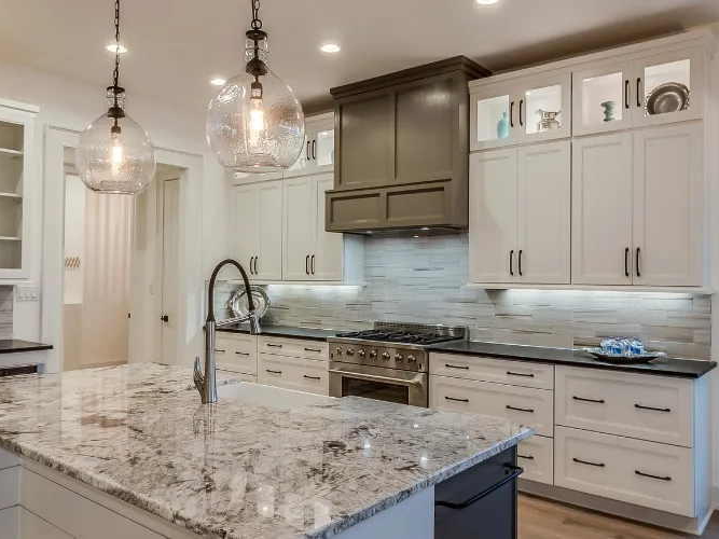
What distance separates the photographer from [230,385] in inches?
95.0

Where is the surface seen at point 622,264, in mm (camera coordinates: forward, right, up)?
(3474, 1461, 27)

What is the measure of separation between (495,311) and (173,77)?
112 inches

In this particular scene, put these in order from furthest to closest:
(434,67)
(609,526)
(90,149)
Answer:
1. (434,67)
2. (609,526)
3. (90,149)

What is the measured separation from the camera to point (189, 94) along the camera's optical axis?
4793 millimetres

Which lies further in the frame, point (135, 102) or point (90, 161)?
point (135, 102)

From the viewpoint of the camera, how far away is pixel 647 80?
3.54m

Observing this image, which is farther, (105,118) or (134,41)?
(134,41)

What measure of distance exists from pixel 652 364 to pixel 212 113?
2.65 meters

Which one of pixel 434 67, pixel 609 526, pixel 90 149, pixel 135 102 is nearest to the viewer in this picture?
pixel 90 149

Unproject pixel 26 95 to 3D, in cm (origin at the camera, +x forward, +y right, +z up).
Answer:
(415, -232, 121)

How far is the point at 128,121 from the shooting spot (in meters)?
2.47

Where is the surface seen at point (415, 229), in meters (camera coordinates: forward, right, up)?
(4.31, 0.39, 0.28)

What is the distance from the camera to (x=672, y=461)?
3.12 metres

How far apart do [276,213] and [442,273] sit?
5.11 feet

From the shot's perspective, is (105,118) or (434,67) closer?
(105,118)

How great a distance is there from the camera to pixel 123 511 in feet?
4.72

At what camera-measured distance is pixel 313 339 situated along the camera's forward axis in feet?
14.9

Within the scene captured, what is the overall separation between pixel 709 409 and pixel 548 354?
0.89 meters

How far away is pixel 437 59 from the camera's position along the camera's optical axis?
402 centimetres

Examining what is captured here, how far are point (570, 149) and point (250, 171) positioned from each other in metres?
2.23

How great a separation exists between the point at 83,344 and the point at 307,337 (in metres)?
3.62

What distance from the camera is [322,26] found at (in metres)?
3.48
